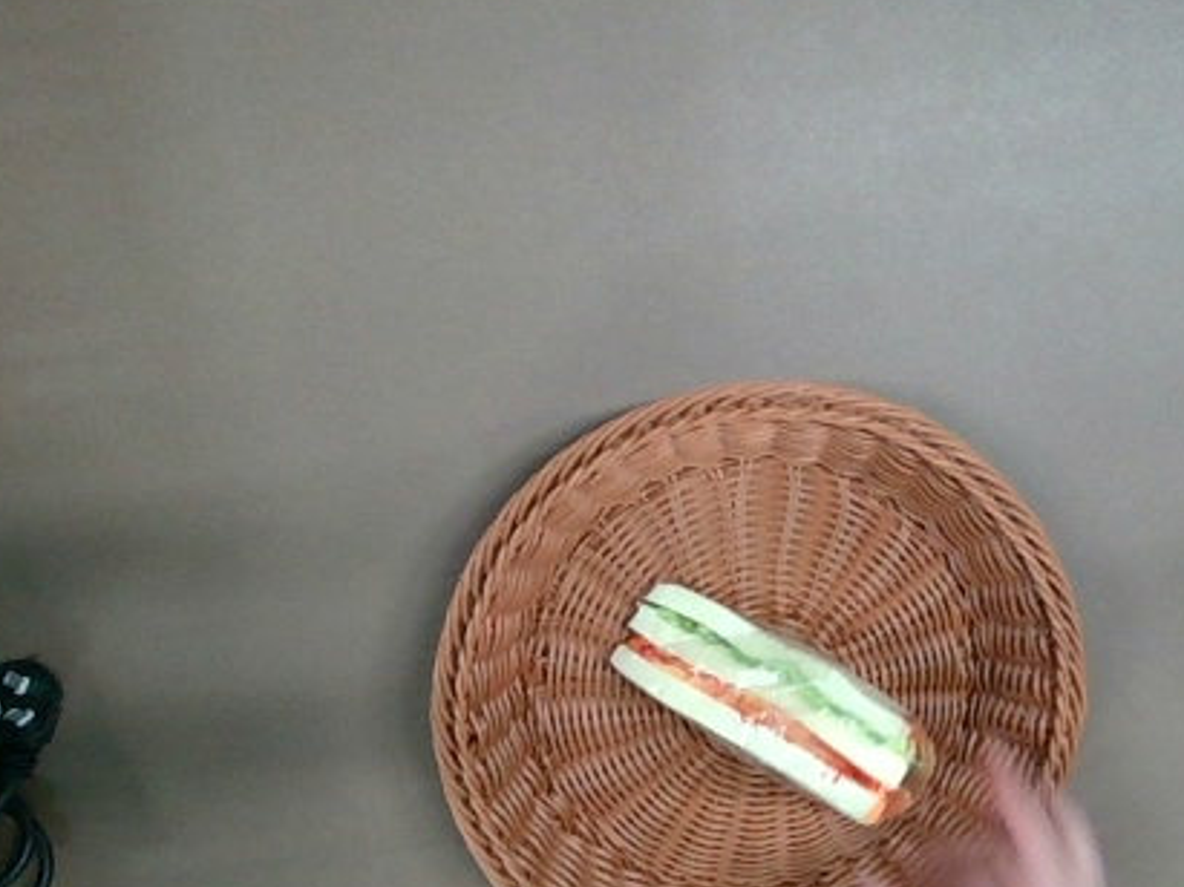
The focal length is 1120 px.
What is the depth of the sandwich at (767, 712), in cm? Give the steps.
Real size ≈ 5.0 cm
Endpoints: (743, 751), (807, 649)
Size in the image = √((807 − 743)² + (751 − 649)²) = 120 px
Distance = focal length × real size / size in the image = 1120 × 5.0 / 120 = 46.7 cm
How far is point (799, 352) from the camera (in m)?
0.517
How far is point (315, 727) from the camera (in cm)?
54.4
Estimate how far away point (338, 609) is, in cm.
53.0
